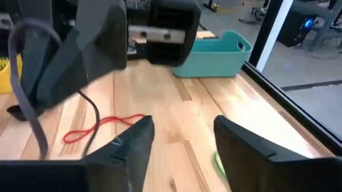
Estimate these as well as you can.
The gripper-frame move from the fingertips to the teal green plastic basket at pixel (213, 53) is 87 millimetres right, 5 millimetres up and 304 millimetres forward.
